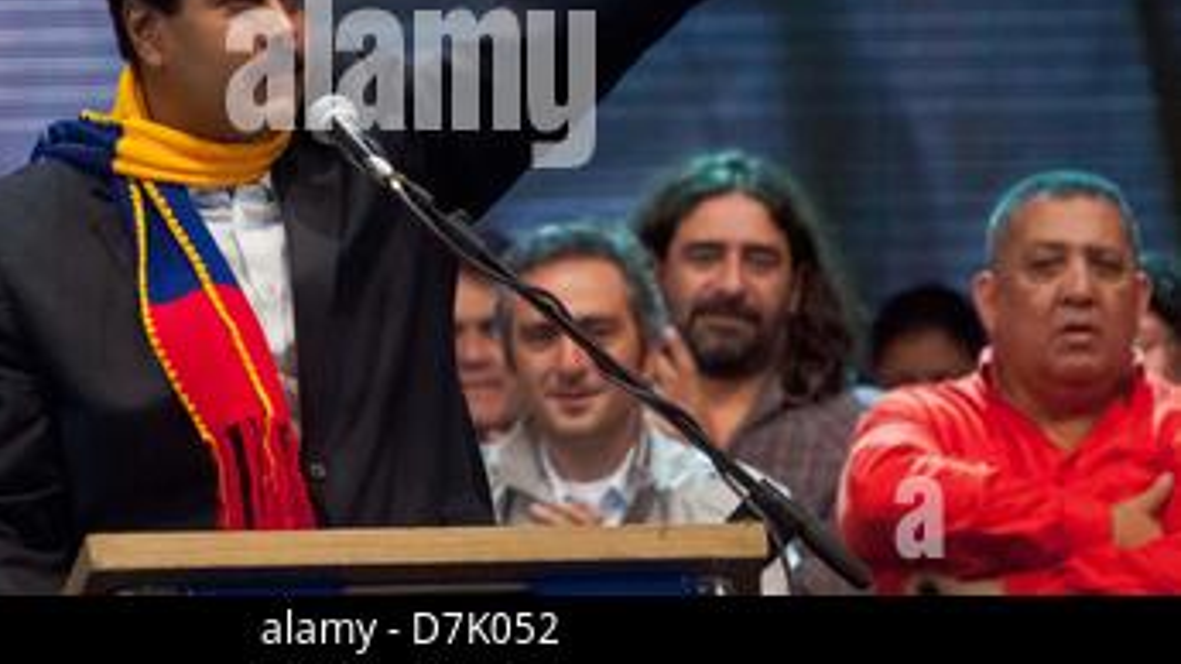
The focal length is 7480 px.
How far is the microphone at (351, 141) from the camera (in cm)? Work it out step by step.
Edge pixels: (310, 106), (405, 180)
Physical size across the line of sight ≈ 12.1 cm
Size in pixels = √((405 - 310)² + (180 - 106)²) = 120 px
Distance = focal length · physical size / size in pixels = 7480 · 12.1 / 120 = 754.2 cm
